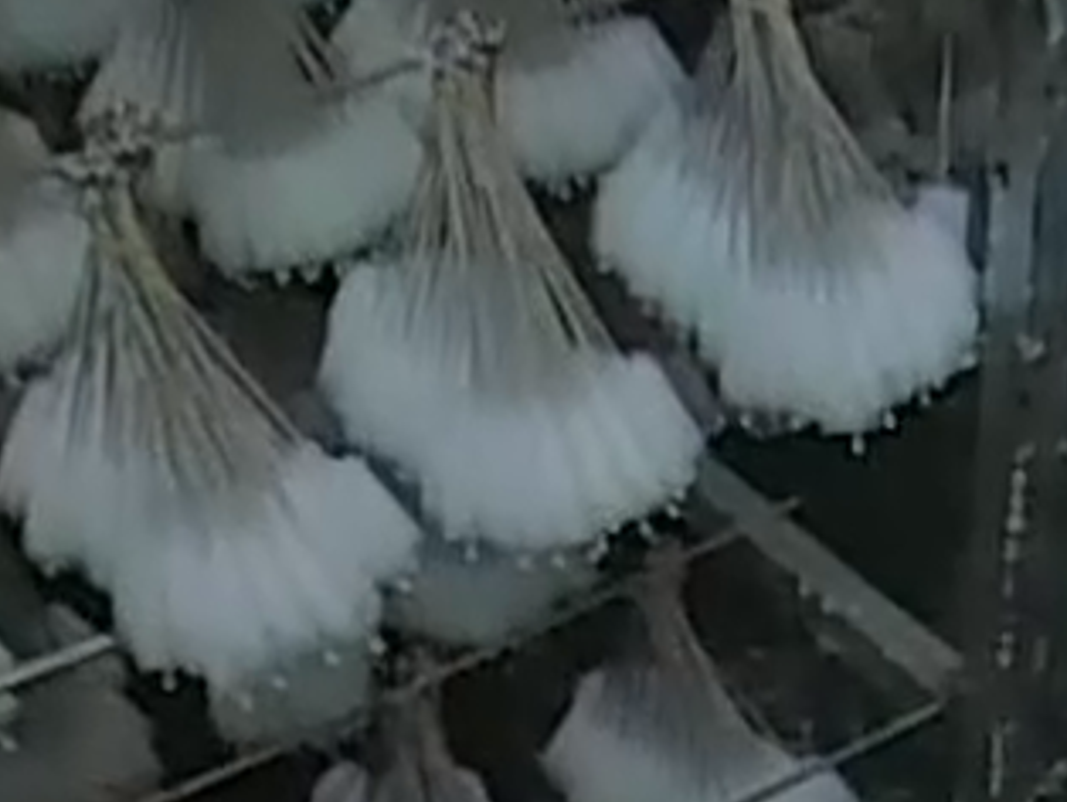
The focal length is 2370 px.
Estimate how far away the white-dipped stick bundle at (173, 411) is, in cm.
92.0
